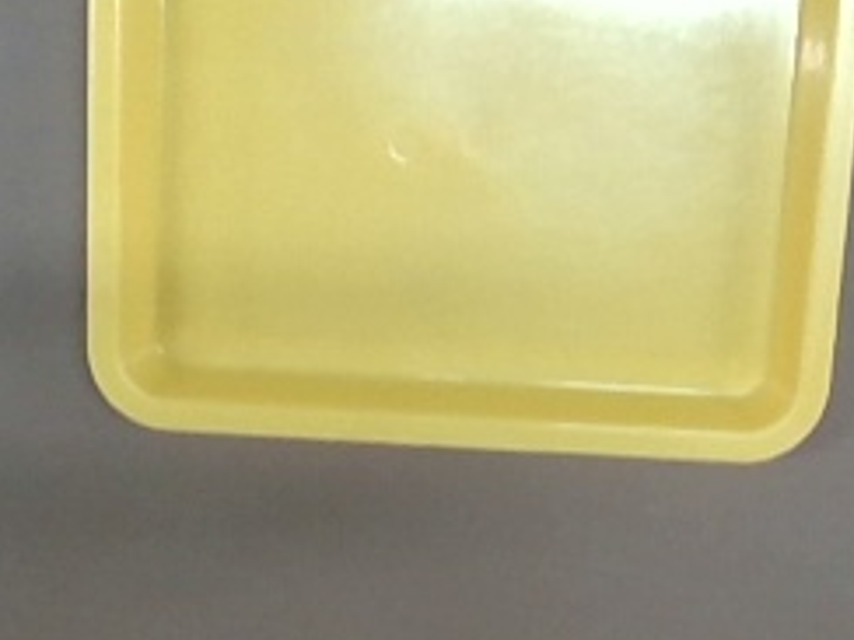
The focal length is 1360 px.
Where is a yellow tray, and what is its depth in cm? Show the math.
Location: (470, 152)
Edges: (90, 119), (852, 165)
Apparent size = √((852 - 90)² + (165 - 119)²) = 763 px
Actual size ≈ 33.2 cm
Distance = focal length · actual size / apparent size = 1360 · 33.2 / 763 = 59.2 cm
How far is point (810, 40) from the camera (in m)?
0.595
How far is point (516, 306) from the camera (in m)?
0.626
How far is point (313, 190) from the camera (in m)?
0.618
